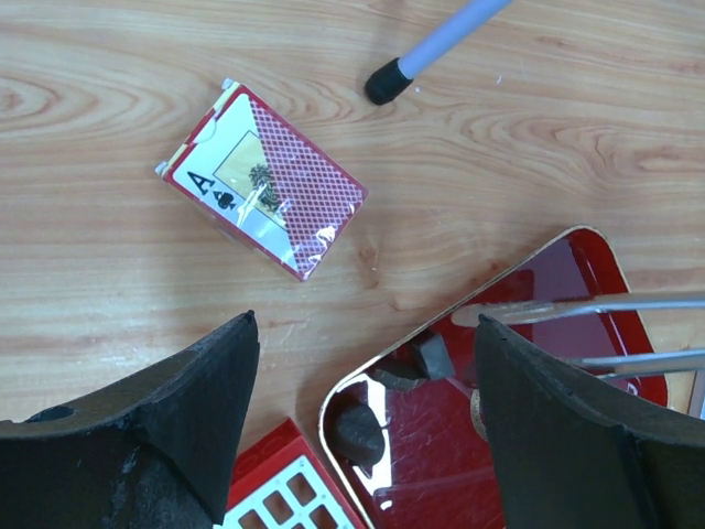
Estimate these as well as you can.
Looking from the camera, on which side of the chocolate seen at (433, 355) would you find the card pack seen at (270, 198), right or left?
left
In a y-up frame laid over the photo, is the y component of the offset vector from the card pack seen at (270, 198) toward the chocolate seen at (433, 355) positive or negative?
negative
